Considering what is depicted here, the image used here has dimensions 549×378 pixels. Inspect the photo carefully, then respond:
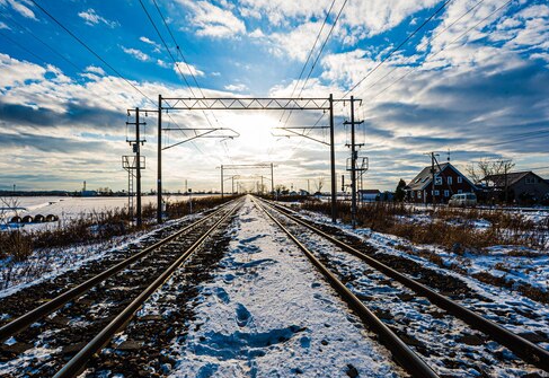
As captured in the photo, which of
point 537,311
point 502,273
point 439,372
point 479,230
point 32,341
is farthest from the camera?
point 479,230

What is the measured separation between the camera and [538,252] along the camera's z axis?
391 inches

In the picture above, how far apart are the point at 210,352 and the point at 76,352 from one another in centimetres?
171

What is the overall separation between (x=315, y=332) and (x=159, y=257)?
21.4 feet

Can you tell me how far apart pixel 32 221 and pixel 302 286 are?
88.5 ft

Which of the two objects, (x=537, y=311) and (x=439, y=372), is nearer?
(x=439, y=372)

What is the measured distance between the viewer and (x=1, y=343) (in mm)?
3879

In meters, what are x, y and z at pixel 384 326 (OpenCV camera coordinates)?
(1.47, 1.86, 4.12)

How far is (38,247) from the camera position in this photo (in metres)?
11.8

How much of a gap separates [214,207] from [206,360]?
4330 centimetres

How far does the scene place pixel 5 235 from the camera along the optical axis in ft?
36.8

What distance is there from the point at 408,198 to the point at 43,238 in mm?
74266

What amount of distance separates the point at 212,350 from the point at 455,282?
5.59 m

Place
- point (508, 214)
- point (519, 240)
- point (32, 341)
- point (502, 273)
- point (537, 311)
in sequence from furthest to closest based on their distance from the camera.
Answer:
point (508, 214), point (519, 240), point (502, 273), point (537, 311), point (32, 341)

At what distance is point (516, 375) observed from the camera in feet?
11.1

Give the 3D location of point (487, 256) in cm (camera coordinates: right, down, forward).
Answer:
(671, 217, 985)

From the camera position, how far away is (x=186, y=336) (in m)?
4.13

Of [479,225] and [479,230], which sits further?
[479,225]

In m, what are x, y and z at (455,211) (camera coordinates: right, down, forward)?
(13.71, 1.78, 23.53)

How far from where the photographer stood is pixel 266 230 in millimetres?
15022

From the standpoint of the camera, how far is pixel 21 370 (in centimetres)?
331

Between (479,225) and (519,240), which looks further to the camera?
(479,225)

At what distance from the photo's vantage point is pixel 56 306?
5074 millimetres
